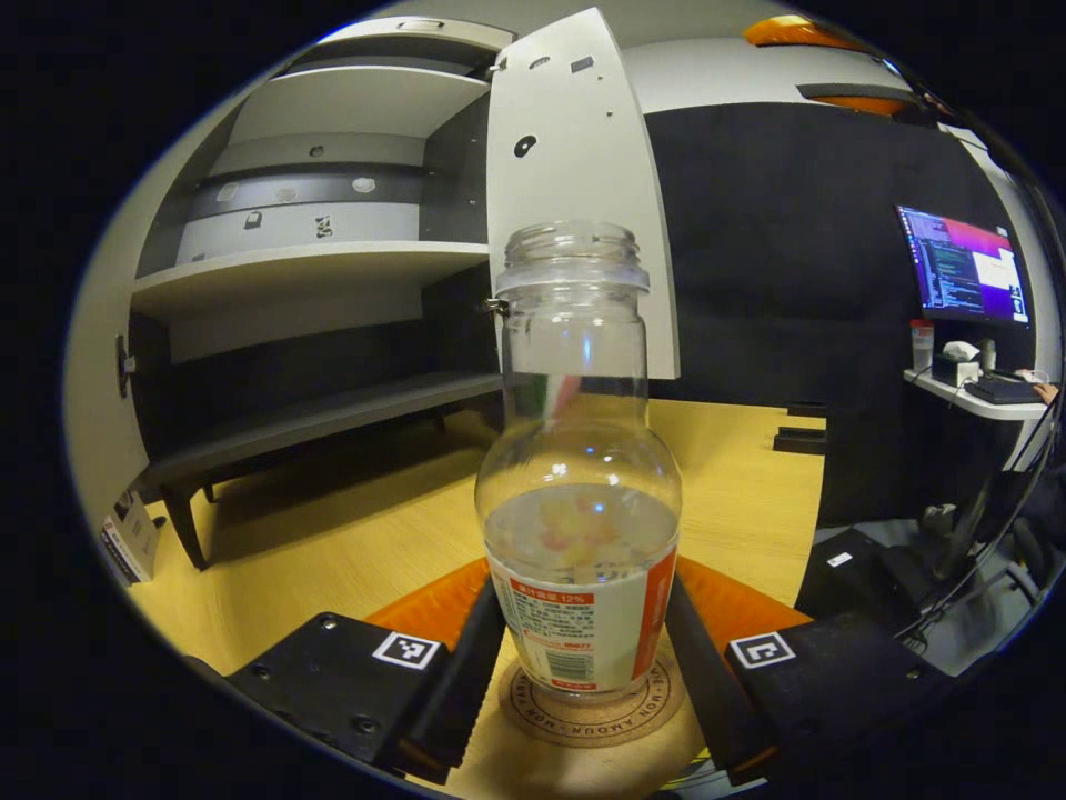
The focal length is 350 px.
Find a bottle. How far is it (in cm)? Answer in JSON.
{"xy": [579, 476], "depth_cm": 8.7}
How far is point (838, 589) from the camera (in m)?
0.462
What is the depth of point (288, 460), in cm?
46.3
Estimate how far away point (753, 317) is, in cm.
110.3
